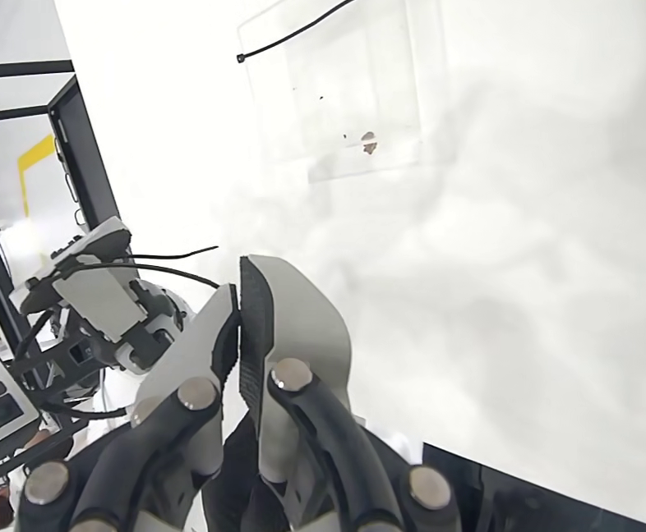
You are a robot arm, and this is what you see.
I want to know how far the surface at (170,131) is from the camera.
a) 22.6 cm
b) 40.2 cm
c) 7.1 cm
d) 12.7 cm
b)
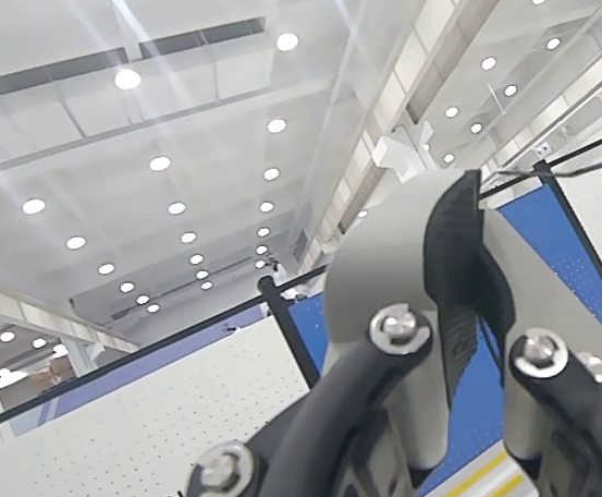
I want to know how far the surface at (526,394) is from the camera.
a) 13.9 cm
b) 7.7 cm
b)
